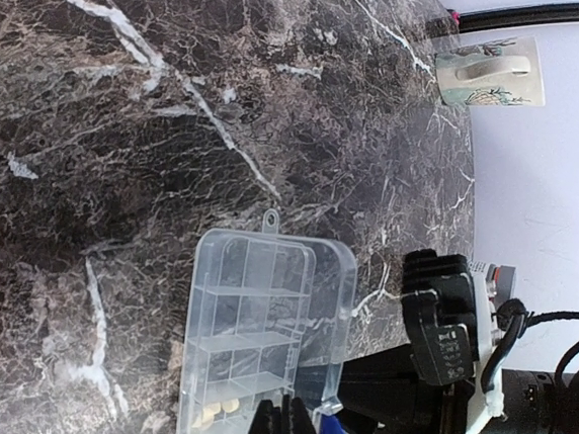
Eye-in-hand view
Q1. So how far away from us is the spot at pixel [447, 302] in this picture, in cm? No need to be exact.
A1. 11 centimetres

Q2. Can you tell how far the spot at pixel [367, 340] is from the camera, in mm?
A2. 279 millimetres

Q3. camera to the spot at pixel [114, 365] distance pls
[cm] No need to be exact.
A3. 12 centimetres

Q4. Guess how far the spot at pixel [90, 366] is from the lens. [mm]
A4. 113 millimetres

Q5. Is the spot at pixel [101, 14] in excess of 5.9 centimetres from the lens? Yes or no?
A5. Yes

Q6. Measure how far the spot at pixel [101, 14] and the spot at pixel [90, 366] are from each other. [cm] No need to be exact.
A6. 14 centimetres

